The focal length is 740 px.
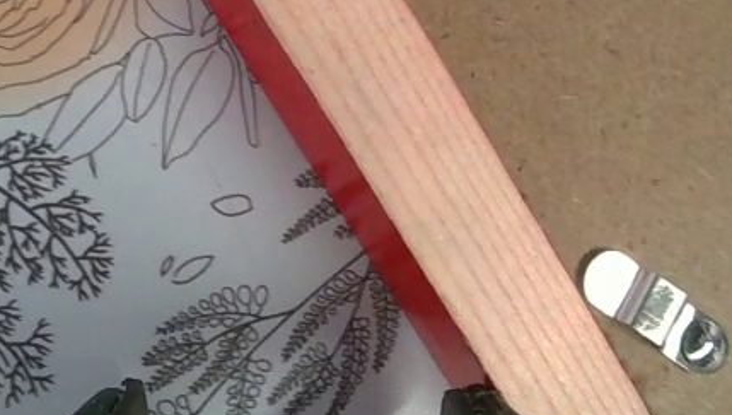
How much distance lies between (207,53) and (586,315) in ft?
0.204

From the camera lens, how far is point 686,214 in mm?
121

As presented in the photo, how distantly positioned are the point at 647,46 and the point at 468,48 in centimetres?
3.1

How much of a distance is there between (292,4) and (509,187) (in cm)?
3.7

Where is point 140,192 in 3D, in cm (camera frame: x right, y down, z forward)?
(-3.0, -0.2, 9.5)

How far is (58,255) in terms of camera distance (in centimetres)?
9.2

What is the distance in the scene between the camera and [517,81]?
111mm

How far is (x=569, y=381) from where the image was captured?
0.103 metres

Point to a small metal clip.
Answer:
(656, 309)

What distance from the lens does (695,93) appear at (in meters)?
0.123

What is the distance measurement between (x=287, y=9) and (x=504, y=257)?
0.139ft

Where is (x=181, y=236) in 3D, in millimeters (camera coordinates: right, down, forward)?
(-25, 4, 98)

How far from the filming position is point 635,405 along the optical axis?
107 mm

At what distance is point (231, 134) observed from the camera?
99 mm

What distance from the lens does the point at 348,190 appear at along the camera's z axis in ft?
0.322
